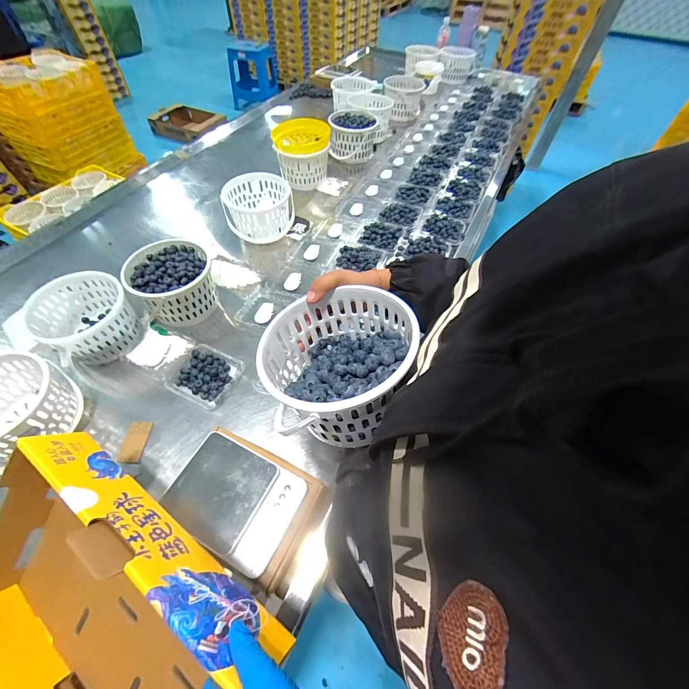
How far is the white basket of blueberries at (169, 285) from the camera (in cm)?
73.4
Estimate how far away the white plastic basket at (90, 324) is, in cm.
67.2
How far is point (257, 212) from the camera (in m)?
0.849
